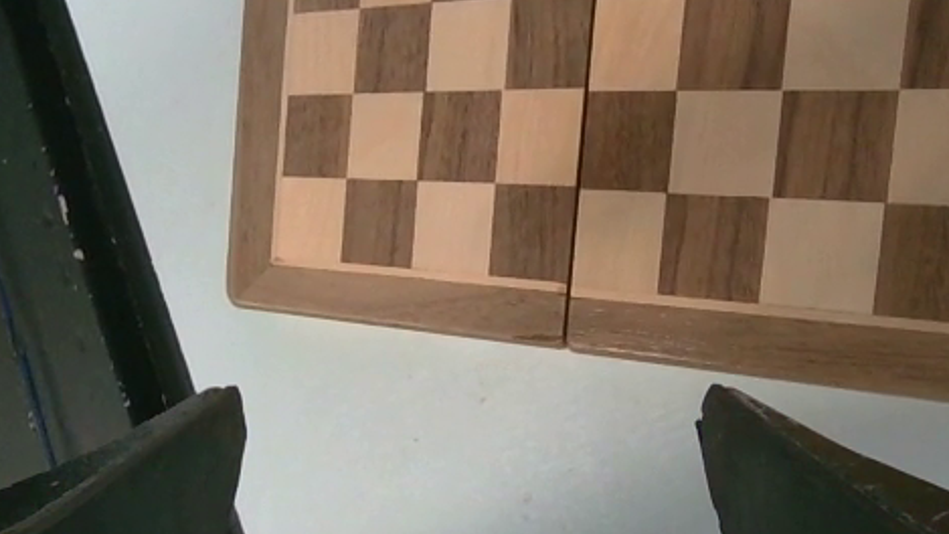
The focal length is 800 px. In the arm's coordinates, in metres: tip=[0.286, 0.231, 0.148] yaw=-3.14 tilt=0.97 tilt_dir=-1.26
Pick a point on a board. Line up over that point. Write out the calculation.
Board: pixel (739, 98)
Where the gripper would land: (631, 369)
Error right in the image ≈ 0.039 m
Error up in the image ≈ 0.080 m
Image right, in the arm's axes = (cos(yaw), sin(yaw)) = (cos(-3.14), sin(-3.14)) = (-1.000, -0.002)
Image up, in the arm's axes = (-sin(yaw), cos(yaw)) = (0.002, -1.000)
Move = error right · image right + error up · image up = 0.039 · (-1.000, -0.002) + 0.080 · (0.002, -1.000) = (-0.039, -0.080) m
Goal = tip + move = (0.286, 0.231) + (-0.039, -0.080) = (0.247, 0.151) m
Distance to move = √((-0.039)² + (-0.080)²) = 0.089 m
Lined up before the move (within 0.02 m)? 0.089 ≥ 0.02, so no
